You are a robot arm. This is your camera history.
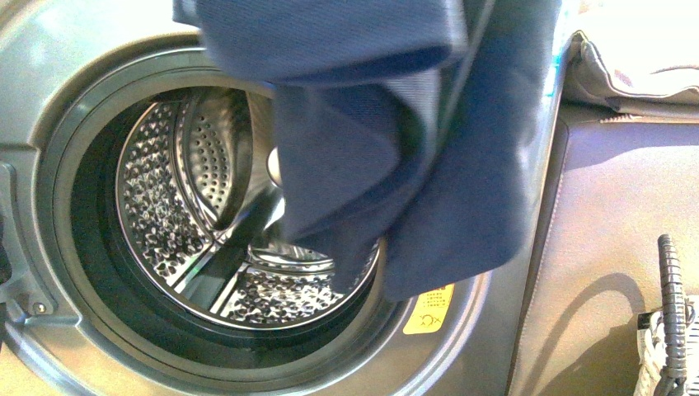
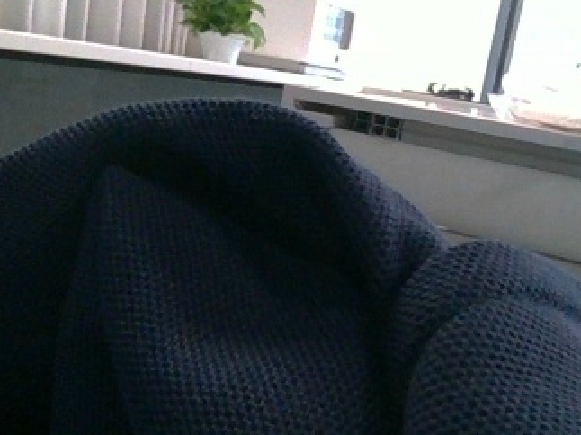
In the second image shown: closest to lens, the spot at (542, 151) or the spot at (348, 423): spot at (348, 423)
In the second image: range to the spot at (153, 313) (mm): 68
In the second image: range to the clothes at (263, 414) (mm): 63
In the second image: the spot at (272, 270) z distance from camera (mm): 74
